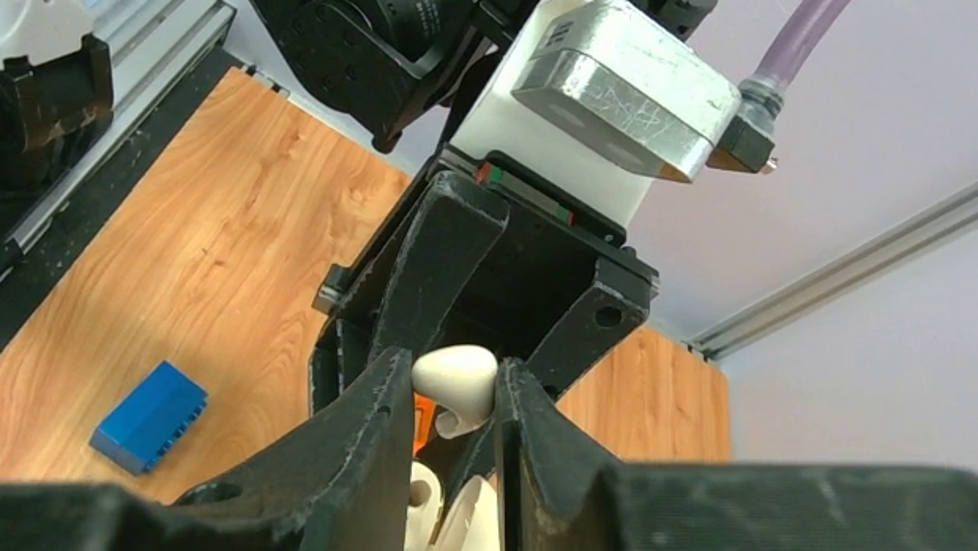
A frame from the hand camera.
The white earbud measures 15 millimetres across.
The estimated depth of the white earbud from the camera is 133 millimetres.
